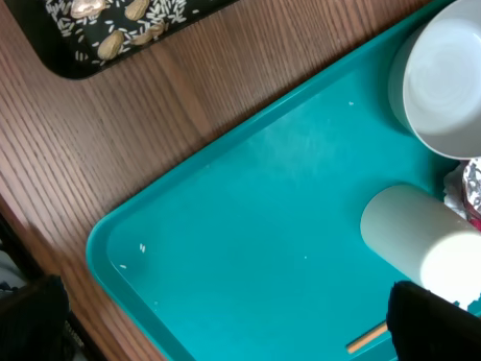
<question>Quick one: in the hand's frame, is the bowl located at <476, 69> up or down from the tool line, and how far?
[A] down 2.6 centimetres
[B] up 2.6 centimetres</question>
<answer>B</answer>
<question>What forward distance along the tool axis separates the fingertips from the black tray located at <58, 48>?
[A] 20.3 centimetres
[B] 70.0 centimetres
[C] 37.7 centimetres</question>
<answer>A</answer>
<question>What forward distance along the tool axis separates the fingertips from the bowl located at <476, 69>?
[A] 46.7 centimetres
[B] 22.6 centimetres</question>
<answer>B</answer>
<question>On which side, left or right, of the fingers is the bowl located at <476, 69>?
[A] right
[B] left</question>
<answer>A</answer>
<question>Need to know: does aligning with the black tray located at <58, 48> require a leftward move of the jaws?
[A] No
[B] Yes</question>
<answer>B</answer>
